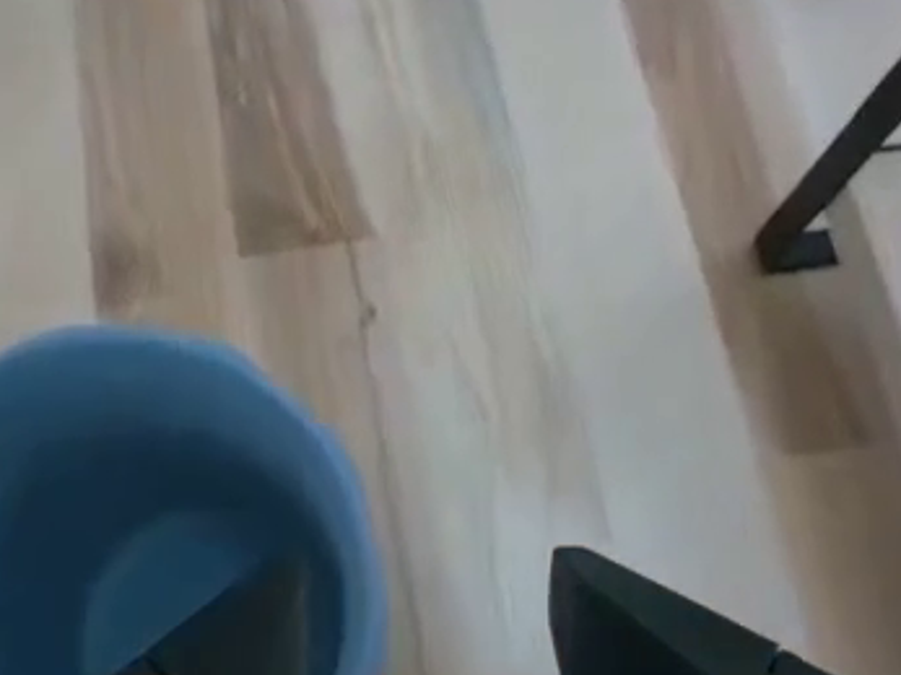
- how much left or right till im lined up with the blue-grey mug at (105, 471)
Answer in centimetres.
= left 6.4
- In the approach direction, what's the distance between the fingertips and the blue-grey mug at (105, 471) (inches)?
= 2.8
